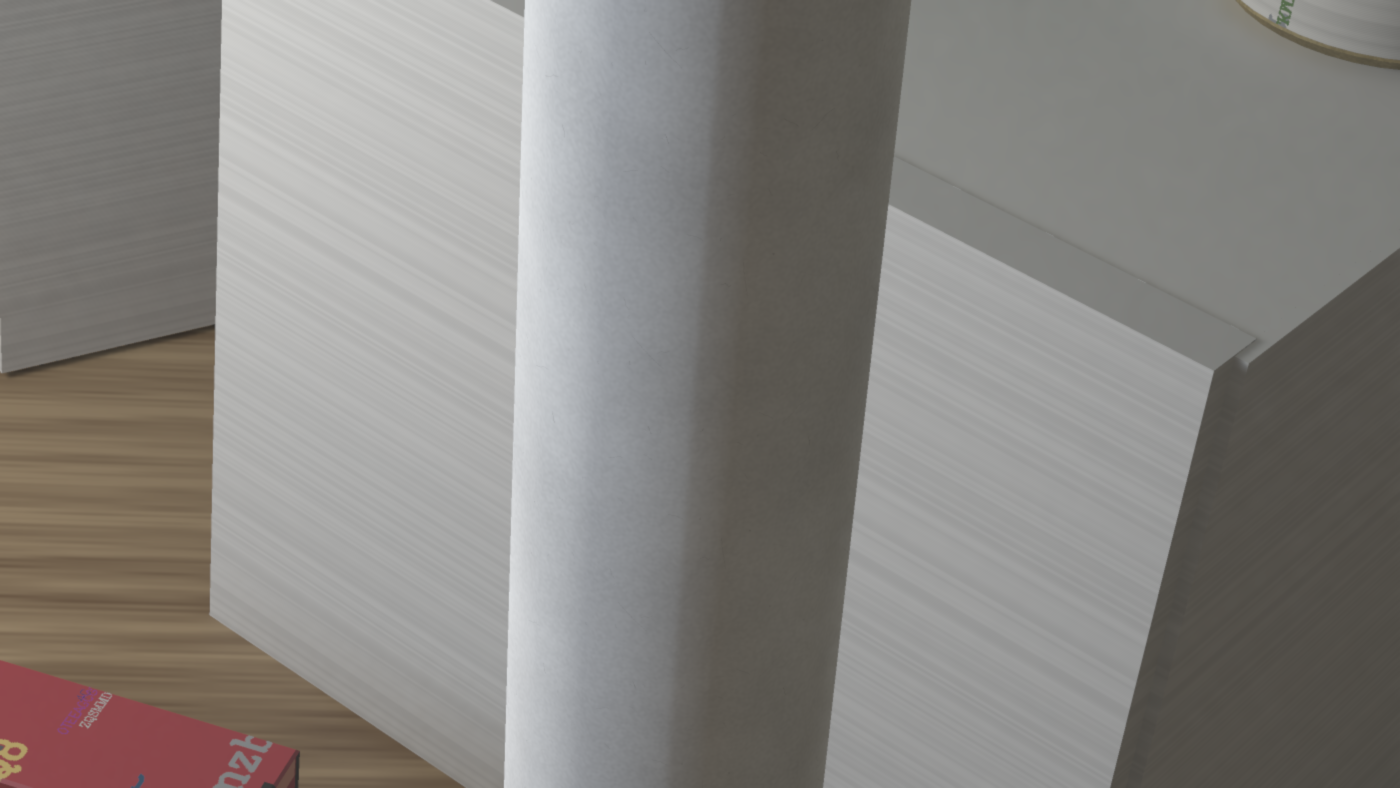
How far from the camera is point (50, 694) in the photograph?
786 mm

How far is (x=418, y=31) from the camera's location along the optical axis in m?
0.785

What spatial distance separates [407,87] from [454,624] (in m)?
0.163

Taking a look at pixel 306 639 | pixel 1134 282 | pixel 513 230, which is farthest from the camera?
pixel 306 639

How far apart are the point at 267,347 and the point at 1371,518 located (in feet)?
1.006

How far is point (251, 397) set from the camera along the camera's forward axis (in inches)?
35.19

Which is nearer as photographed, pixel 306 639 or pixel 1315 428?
pixel 1315 428

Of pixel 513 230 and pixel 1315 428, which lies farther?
pixel 513 230

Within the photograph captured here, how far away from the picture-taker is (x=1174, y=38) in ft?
2.580

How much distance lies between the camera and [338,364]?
0.862 m

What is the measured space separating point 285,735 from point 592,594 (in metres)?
0.440

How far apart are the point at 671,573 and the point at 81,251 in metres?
0.581

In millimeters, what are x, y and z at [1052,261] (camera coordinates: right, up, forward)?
(78, 29, 695)

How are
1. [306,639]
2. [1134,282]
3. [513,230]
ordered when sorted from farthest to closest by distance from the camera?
[306,639]
[513,230]
[1134,282]

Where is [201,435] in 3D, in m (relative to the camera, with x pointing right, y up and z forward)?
(-0.163, -0.014, 1.025)

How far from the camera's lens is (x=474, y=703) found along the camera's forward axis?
88.5cm

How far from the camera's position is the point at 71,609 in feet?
3.112

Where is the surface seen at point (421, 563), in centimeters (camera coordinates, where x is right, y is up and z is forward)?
(-7.8, -4.7, 87.4)

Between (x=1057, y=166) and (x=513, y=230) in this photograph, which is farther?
(x=513, y=230)

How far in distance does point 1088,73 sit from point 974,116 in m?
0.040

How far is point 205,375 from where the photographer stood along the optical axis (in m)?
1.052

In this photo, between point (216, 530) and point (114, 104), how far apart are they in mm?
155

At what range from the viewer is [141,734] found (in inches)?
30.64
